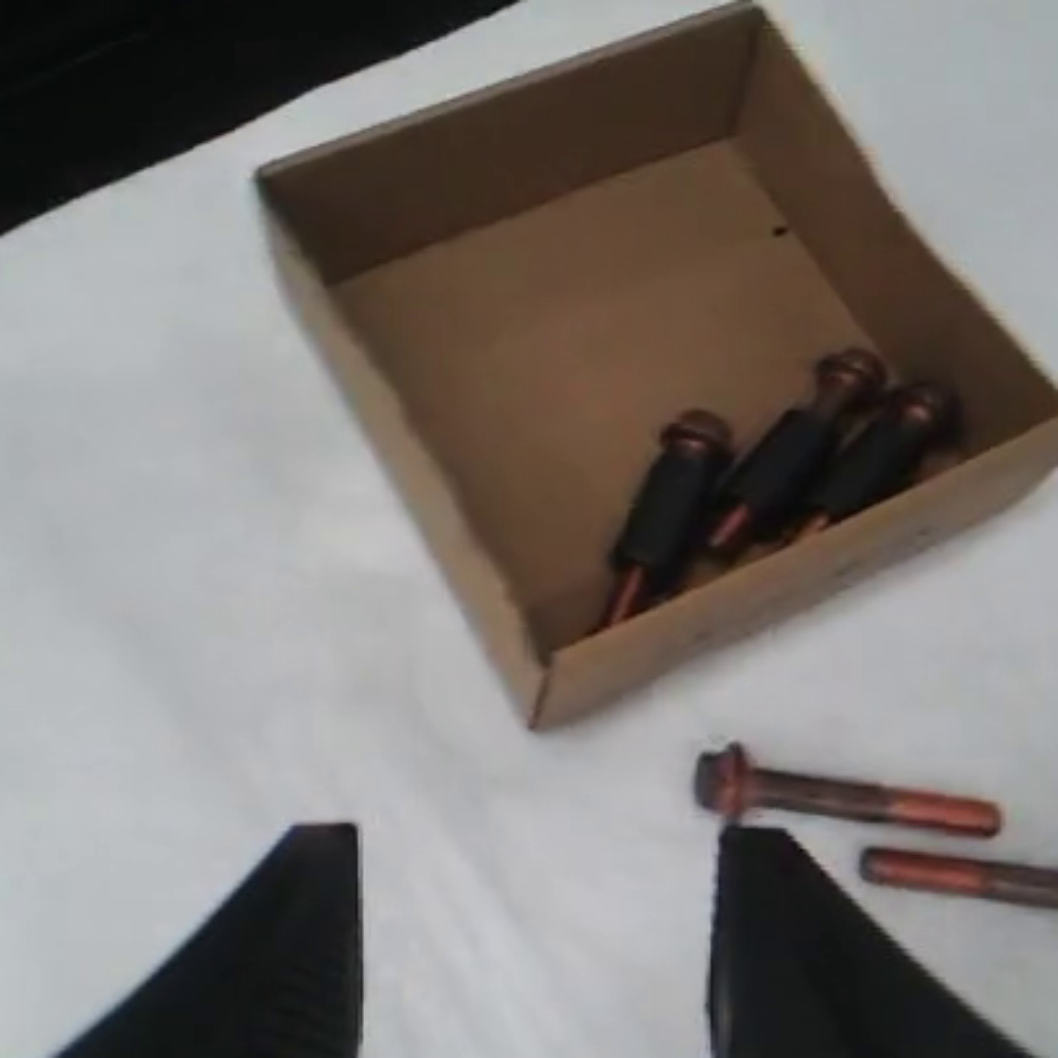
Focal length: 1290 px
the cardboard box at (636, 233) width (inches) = 5.9
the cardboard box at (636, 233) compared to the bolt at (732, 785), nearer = bolt
